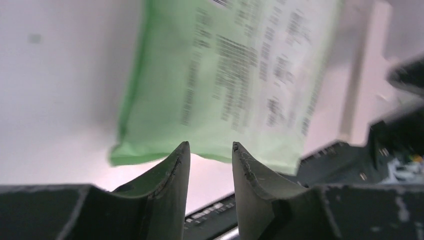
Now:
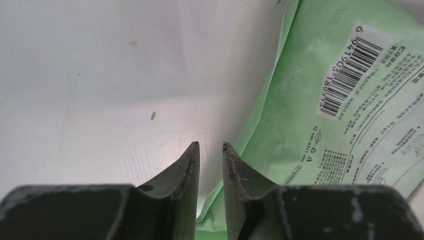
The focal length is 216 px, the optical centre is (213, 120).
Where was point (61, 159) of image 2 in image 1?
out of view
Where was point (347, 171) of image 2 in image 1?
[252, 63]
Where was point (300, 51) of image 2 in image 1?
out of view
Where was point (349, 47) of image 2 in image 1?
out of view
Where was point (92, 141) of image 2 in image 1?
out of view
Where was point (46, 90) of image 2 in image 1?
out of view
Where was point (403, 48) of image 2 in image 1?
out of view
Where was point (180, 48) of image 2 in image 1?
out of view
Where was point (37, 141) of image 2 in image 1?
out of view
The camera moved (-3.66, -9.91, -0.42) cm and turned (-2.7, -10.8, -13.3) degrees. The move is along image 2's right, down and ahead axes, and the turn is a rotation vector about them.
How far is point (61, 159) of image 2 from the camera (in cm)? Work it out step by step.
In image 1: out of view, so can't triangulate
Depth by eye ≈ 19.7 cm
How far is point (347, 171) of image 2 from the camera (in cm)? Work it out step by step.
In image 1: (252, 63)
Lens distortion: small
With the camera's turn undone = (252, 63) rotated by (2.7, 10.8, 13.3) degrees = (311, 64)
Shift in y = 64 - 171 = -107 px
Pixels from centre = 64 - 120 = -56 px
Depth = (focal length * move down - pixels from centre * move ahead) / shift = (216 * (-9.91) - (-56) * (-0.42)) / (-107) = (-2140.56 - 23.52) / (-107) = -2164.08 / (-107) = 20.2 cm
